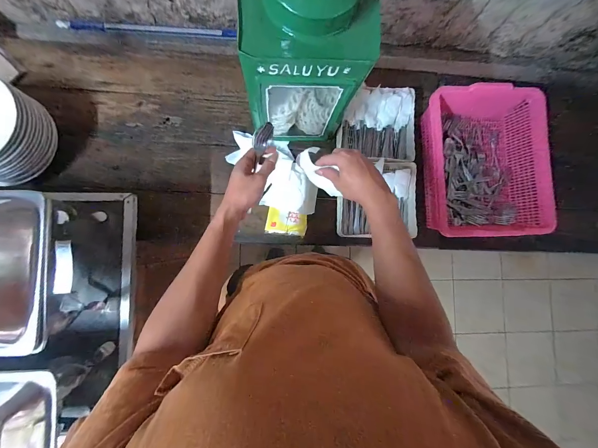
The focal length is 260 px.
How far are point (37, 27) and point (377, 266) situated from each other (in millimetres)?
1938

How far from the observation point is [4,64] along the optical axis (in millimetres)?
716

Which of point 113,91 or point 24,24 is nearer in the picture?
point 113,91

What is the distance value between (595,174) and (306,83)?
121.3 cm

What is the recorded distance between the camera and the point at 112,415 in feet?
0.838

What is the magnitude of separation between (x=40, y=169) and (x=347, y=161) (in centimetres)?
77.7

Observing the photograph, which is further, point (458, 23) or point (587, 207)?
point (458, 23)

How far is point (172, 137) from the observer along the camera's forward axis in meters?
0.739

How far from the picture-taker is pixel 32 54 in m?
0.732

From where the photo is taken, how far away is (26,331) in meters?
0.416

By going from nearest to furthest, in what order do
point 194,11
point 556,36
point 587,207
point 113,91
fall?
point 113,91 < point 587,207 < point 194,11 < point 556,36

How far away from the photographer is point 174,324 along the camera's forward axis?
1.209 feet

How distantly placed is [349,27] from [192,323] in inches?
20.24

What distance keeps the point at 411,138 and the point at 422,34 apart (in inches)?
38.53

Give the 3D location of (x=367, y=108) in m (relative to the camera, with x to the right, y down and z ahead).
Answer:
(0.192, -0.326, 0.747)

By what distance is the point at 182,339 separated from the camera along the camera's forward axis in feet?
1.174

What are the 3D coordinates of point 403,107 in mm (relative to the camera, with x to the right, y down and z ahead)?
(297, -331, 751)

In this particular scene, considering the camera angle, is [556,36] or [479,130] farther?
[556,36]

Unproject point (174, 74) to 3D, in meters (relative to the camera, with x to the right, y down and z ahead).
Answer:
(-0.361, -0.433, 0.766)

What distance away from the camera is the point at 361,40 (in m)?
0.432

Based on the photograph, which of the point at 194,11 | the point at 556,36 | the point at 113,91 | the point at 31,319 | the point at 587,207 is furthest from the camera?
the point at 556,36

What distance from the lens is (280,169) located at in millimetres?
721

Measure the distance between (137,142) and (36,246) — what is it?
407 millimetres
